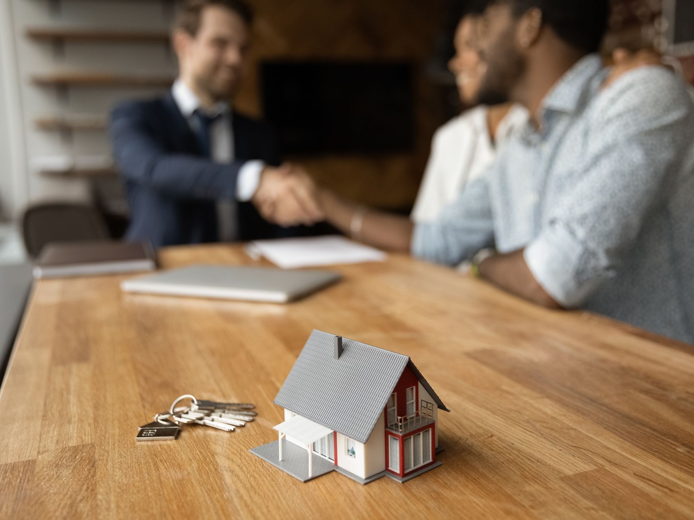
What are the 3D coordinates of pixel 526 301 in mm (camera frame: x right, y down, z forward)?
(309, 72, 1089)

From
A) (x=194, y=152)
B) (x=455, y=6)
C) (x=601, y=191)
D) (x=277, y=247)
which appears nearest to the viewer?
(x=601, y=191)

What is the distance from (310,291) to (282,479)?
0.69m

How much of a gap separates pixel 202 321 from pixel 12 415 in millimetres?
386

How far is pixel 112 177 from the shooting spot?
522cm

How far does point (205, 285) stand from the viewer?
3.89 ft

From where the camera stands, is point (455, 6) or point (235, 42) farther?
point (455, 6)

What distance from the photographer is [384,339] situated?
2.95 feet

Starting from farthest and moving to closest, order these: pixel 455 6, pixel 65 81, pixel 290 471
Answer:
pixel 65 81 > pixel 455 6 > pixel 290 471

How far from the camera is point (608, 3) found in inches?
55.9

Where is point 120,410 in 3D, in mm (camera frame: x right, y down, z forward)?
(-236, 156, 664)

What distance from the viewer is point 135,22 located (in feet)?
17.2

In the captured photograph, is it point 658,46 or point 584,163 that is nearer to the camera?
point 584,163

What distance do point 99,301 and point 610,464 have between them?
37.8 inches

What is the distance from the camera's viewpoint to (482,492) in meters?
0.48

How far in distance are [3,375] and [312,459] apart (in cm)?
69

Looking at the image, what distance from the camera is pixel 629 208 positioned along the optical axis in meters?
1.08

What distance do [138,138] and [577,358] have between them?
1740 millimetres

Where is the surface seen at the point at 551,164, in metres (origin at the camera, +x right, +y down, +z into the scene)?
(0.45, -0.21, 1.39)

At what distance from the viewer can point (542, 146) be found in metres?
1.41

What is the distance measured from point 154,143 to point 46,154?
3.60 m

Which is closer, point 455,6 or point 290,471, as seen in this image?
point 290,471

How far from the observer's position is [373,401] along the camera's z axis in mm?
472
